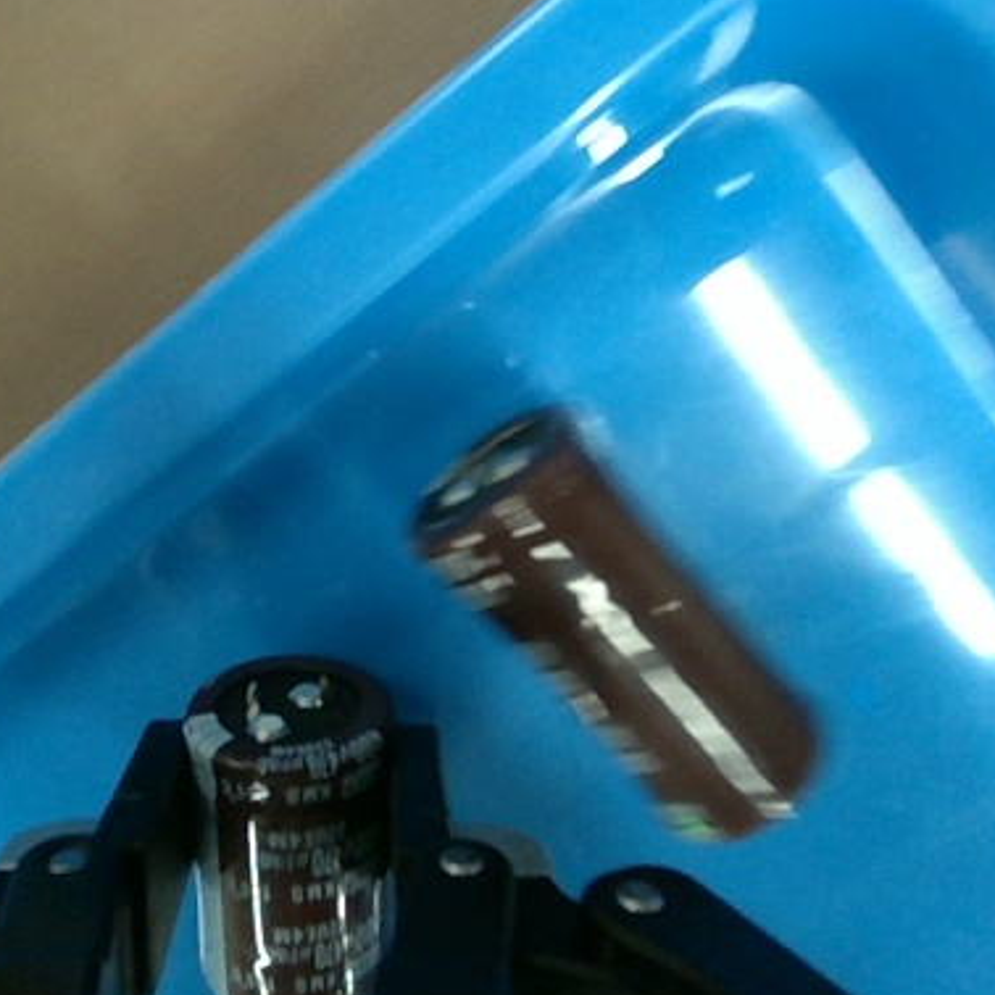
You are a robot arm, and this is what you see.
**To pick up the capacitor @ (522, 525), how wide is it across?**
0.9 inches

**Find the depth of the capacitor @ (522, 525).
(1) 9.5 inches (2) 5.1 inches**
2

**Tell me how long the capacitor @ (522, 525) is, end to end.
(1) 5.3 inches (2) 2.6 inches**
2

